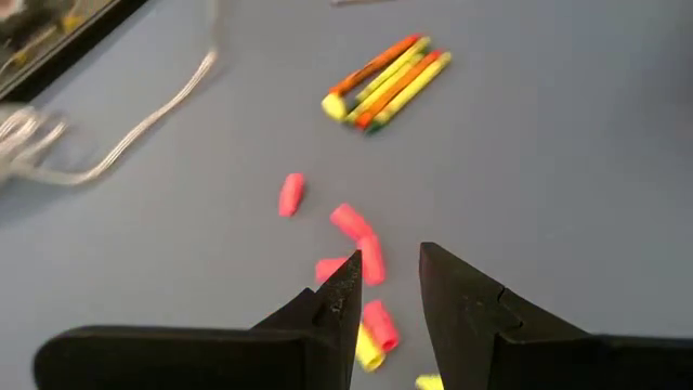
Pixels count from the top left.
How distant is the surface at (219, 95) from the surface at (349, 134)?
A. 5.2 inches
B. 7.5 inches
A

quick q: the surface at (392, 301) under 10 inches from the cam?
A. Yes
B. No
A

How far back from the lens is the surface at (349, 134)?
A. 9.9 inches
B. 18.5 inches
A

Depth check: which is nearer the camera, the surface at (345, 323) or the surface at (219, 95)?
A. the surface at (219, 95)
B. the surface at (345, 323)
B

